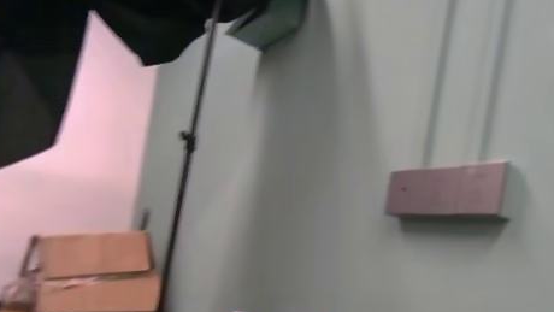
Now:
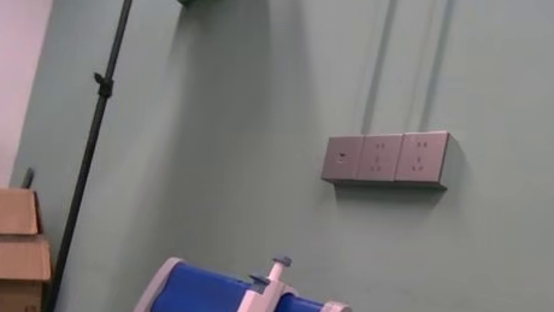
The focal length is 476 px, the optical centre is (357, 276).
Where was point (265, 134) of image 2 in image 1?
[334, 170]
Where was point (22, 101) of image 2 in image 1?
[137, 150]
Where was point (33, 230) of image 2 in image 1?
[145, 267]
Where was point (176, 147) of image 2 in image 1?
[258, 186]
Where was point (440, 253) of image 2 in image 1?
[504, 287]
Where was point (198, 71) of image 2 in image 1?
[274, 113]
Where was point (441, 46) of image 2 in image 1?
[498, 70]
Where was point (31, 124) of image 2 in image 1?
[145, 170]
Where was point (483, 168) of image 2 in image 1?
[546, 196]
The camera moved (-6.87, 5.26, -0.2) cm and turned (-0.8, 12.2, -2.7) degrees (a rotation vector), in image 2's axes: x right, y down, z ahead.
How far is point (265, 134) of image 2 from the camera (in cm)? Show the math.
In image 1: (334, 170)
Lens distortion: small
Corrected for the turn = (334, 170) rotated by (0.8, -12.2, 2.7) degrees = (235, 156)
Shift in x = 235 - 265 = -30 px
Pixels from centre = 235 - 357 = -122 px
Depth = (focal length × move right - pixels from centre × move ahead) / shift = (476 × (-6.87) - (-122) × (-0.2)) / (-30) = (-3270.12 - 24.4) / (-30) = -3294.52 / (-30) = 109.8 cm
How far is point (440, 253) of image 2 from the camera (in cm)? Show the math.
In image 1: (504, 287)
Lens distortion: small
Corrected for the turn = (504, 287) rotated by (0.8, -12.2, 2.7) degrees = (398, 284)
Shift in x = 398 - 440 = -42 px
Pixels from centre = 398 - 357 = 41 px
Depth = (focal length × move right - pixels from centre × move ahead) / shift = (476 × (-6.87) - 41 × (-0.2)) / (-42) = (-3270.12 - (-8.2)) / (-42) = -3261.92 / (-42) = 77.7 cm
